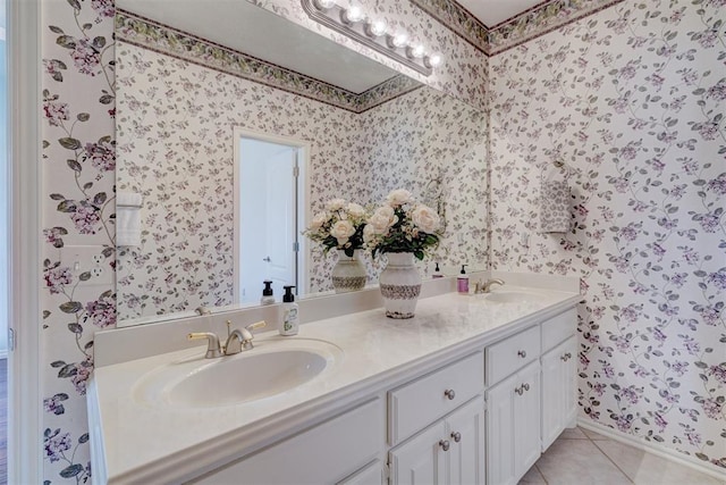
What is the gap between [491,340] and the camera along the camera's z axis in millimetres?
1307

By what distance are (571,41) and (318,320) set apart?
217 cm

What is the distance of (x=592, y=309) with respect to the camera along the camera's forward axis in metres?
2.03

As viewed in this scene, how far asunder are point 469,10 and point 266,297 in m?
2.20

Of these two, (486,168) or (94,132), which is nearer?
(94,132)

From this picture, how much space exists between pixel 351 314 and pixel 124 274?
868 millimetres

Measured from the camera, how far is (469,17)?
228cm

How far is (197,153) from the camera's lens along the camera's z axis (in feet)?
3.96

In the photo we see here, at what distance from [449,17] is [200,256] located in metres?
2.04

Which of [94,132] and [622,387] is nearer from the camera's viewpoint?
[94,132]

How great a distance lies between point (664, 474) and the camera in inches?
66.1

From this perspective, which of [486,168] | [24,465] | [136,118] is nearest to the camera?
[24,465]

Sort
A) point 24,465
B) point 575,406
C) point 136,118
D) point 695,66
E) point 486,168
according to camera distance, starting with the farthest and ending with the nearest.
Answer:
point 486,168, point 575,406, point 695,66, point 136,118, point 24,465

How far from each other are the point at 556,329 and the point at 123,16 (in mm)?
2199

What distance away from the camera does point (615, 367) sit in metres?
1.96

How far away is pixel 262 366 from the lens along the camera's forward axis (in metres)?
1.07

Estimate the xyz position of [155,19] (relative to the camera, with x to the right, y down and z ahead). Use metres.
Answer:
(-0.67, -0.72, 1.13)

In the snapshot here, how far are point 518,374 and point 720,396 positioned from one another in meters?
1.04

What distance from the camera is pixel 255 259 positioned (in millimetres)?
1355

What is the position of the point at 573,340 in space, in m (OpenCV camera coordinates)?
(1.21, 0.56, 2.01)

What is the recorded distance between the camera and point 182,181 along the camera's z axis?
118 centimetres

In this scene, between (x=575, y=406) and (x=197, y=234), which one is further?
(x=575, y=406)

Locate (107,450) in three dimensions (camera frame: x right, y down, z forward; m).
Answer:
(-0.42, 0.34, 0.57)
